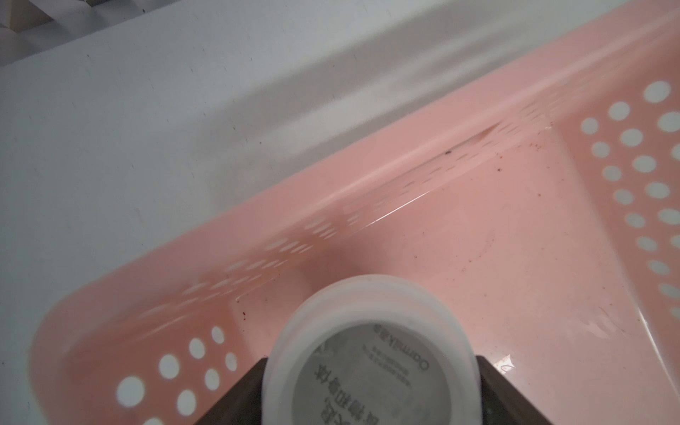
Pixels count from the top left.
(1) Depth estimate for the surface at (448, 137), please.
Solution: around 7.6 cm
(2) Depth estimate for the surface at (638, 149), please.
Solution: around 13.7 cm
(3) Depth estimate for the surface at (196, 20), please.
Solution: around 15.9 cm
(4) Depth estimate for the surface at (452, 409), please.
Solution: around 8.1 cm
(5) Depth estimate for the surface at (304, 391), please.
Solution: around 8.2 cm
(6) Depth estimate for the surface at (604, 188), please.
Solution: around 15.3 cm
